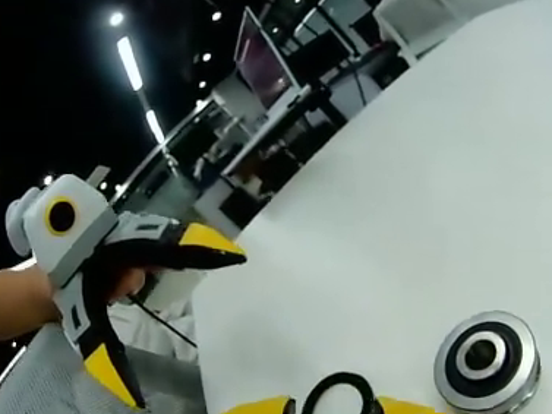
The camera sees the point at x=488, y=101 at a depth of 26.3cm.
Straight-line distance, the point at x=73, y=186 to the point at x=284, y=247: 24.3cm.
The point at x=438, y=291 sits 14.7cm from the camera.
